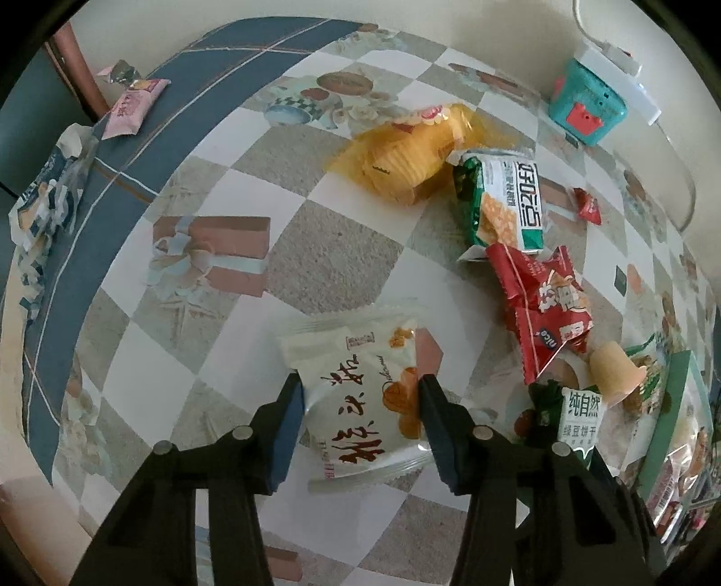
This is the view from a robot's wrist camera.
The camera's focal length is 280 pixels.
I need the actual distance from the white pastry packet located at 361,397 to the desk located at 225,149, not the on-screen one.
0.193 meters
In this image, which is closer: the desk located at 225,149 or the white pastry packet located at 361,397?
the white pastry packet
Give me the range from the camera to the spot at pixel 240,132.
0.169 meters
